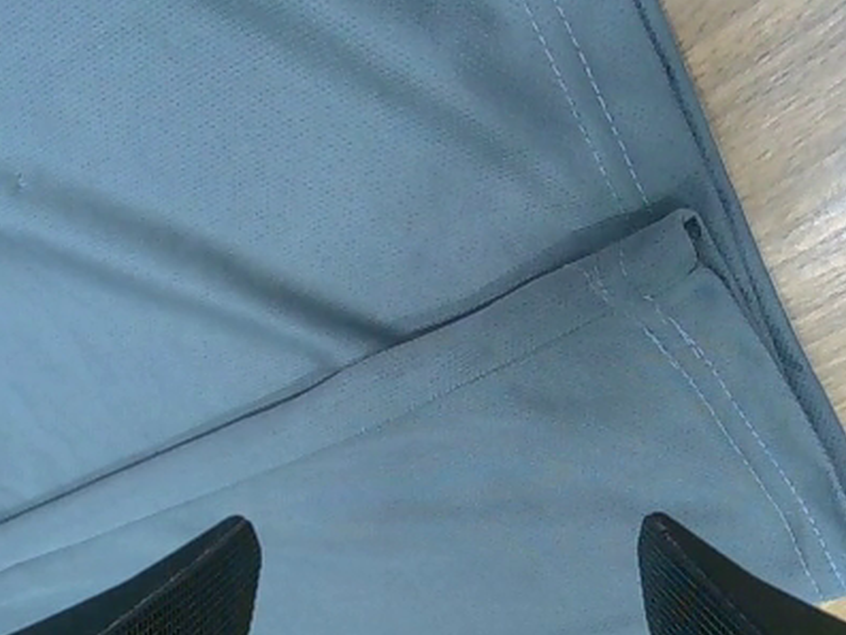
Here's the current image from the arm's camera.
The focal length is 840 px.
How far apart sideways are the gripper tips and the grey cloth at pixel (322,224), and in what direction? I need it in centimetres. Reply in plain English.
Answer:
Relative to the jaws, the side-to-side position of the grey cloth is 3.2 cm to the left.
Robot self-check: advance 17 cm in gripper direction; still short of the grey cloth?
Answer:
No.
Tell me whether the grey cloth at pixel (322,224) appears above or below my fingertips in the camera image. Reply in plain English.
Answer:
In the camera image, the grey cloth at pixel (322,224) is above the fingertips.
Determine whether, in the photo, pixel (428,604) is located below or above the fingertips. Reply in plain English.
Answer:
Pixel (428,604) appears below the fingertips in the photo.
